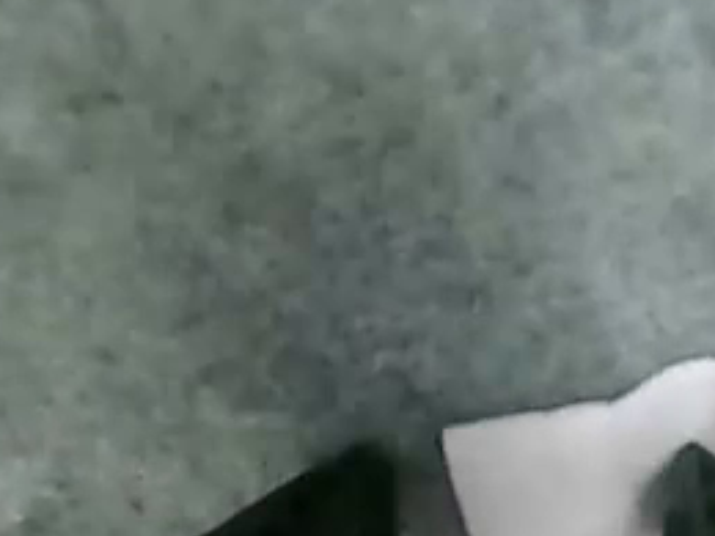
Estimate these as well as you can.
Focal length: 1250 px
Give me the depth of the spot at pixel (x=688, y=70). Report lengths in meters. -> around 0.094 m
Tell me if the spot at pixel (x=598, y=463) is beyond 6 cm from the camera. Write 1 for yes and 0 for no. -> 1
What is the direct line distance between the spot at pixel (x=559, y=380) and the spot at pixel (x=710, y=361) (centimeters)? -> around 1.4 cm
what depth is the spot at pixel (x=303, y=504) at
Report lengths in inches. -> around 4.6 in
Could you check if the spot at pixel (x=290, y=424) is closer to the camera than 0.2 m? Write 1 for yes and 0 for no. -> 1
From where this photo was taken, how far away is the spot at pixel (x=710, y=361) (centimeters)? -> around 10.8 cm
